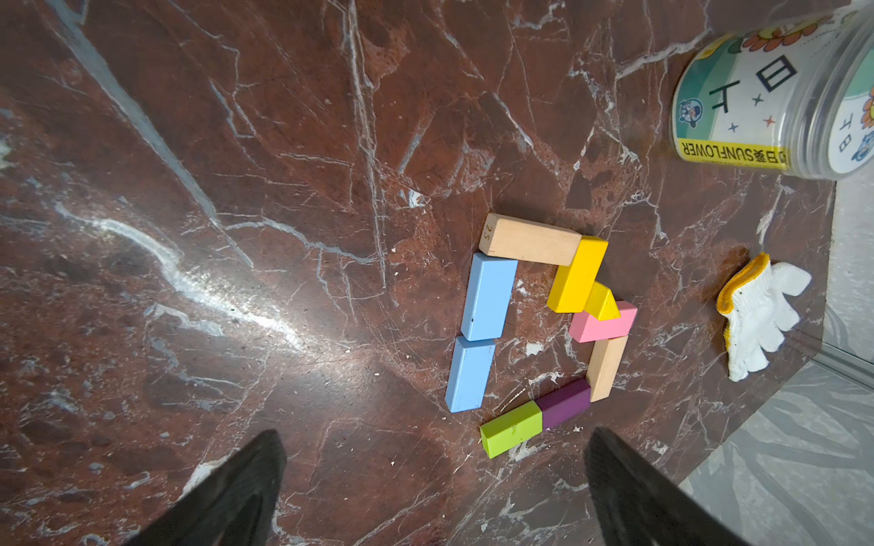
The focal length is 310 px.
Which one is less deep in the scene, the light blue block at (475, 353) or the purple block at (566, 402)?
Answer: the light blue block
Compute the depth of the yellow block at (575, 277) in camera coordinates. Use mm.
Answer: 242 mm
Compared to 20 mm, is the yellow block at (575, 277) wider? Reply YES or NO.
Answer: YES
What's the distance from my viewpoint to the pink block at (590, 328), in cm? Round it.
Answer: 27 cm
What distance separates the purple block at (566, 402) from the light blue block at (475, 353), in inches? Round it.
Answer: 5 in
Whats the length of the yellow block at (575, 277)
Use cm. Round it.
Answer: 6 cm
